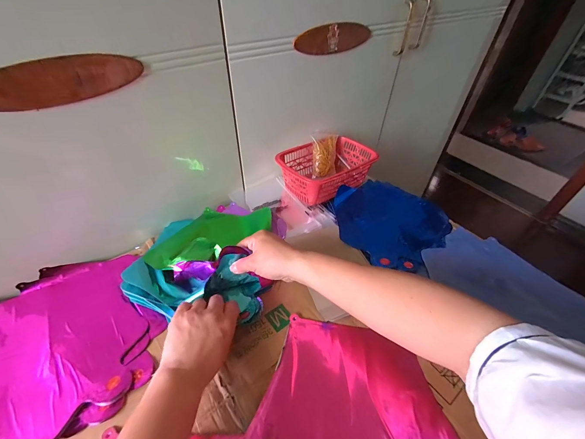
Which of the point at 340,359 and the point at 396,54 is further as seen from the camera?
the point at 396,54

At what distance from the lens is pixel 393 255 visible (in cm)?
47.7

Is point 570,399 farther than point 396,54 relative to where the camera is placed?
No

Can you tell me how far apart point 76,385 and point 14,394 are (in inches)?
2.76

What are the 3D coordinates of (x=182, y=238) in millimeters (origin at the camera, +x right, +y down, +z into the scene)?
(-204, 36, 497)

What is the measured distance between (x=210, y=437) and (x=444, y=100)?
1405 mm

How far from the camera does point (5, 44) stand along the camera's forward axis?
72.8 centimetres

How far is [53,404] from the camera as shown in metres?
0.306

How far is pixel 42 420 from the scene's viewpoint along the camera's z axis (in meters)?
0.293

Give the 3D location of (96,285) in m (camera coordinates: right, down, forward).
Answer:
(-0.318, 0.107, 0.427)

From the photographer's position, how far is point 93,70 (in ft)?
1.144

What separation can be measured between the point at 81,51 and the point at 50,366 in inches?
38.61

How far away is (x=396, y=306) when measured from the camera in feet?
0.910

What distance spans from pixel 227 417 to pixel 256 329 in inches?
4.23

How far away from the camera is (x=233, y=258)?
403mm

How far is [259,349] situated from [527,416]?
0.904 feet

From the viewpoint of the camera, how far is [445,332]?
0.253 meters

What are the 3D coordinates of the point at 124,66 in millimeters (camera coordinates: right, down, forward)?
(-227, -205, 363)

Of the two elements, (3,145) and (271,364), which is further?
(3,145)

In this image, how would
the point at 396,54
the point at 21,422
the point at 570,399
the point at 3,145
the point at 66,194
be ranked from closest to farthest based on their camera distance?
the point at 570,399
the point at 21,422
the point at 3,145
the point at 66,194
the point at 396,54

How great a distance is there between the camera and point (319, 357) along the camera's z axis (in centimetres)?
35.5

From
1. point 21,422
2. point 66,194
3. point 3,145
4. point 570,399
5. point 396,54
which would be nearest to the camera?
point 570,399

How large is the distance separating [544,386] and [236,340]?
1.036 ft
